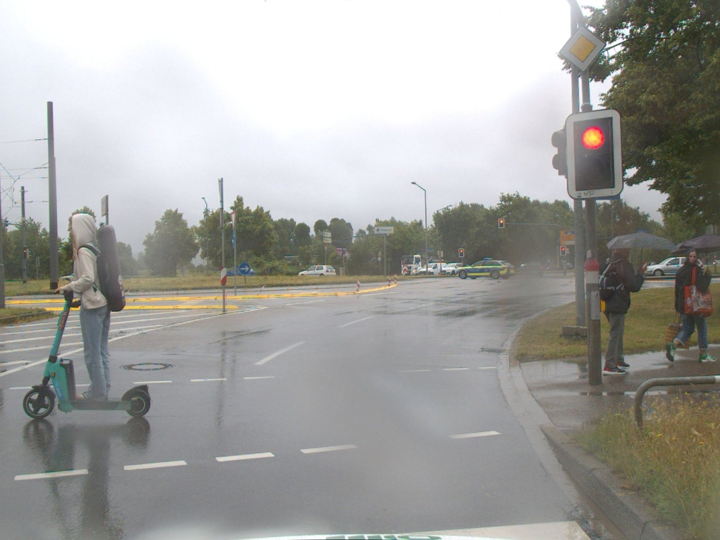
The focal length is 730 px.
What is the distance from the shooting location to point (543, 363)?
437 inches

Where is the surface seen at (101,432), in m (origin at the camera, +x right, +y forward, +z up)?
(-2.44, 6.81, -1.46)

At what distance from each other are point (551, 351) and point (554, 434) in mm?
5297

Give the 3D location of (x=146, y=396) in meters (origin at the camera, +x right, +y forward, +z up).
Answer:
(-2.07, 7.00, -1.17)

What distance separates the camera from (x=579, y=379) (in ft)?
30.7

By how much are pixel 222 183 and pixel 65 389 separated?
14.7 metres

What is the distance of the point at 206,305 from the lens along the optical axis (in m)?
22.1

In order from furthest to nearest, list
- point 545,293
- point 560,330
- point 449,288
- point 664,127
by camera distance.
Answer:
point 449,288 → point 664,127 → point 560,330 → point 545,293

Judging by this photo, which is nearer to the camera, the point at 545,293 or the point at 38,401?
the point at 38,401

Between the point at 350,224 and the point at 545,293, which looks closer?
the point at 545,293

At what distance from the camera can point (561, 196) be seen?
9.08m

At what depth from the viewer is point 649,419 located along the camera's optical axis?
5.59 meters

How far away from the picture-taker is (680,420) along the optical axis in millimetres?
5514

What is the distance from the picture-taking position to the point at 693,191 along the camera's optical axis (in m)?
24.2

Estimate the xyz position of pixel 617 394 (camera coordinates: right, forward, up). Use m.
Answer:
(3.25, 9.25, -1.50)

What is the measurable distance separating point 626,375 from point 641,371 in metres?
0.30

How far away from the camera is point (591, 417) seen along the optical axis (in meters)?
6.64

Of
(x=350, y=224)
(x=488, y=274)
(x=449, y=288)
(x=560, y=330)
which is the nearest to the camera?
(x=560, y=330)

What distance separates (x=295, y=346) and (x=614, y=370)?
5.44 meters

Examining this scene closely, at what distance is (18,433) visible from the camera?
6567 mm

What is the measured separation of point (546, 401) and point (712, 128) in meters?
9.92

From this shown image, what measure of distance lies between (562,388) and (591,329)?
4.24 metres

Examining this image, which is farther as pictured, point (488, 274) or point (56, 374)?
point (488, 274)
